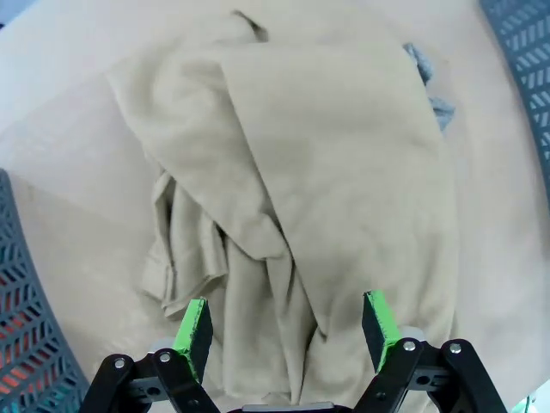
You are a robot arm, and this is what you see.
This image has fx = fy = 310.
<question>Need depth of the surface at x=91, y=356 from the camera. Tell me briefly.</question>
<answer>The surface at x=91, y=356 has a depth from the camera of 8.6 in.</answer>
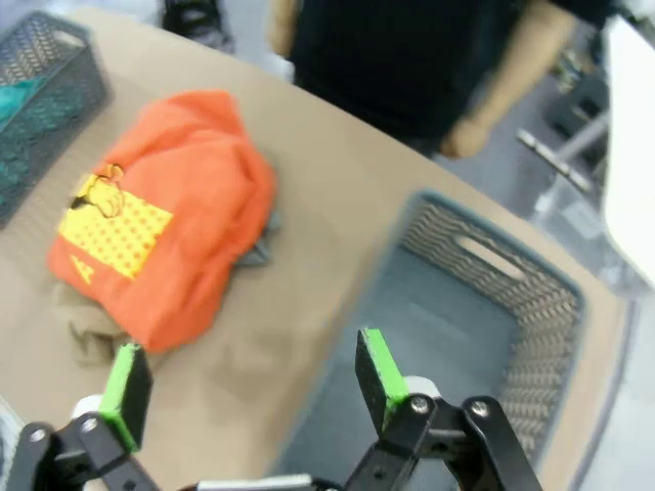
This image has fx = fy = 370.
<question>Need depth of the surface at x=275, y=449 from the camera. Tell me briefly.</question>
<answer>The surface at x=275, y=449 has a depth from the camera of 14.0 in.</answer>
